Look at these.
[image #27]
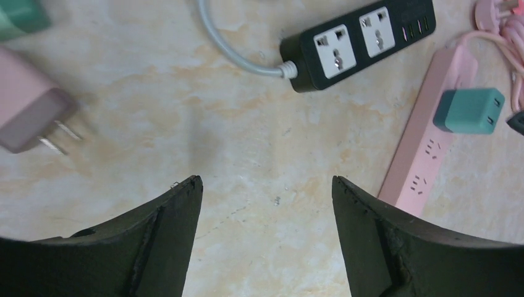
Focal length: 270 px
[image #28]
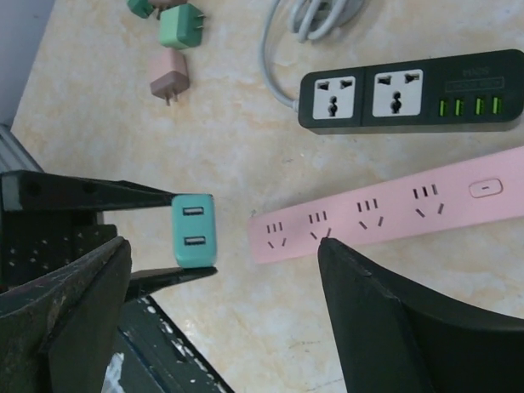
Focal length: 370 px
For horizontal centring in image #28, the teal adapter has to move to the right.
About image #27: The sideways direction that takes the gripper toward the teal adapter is right.
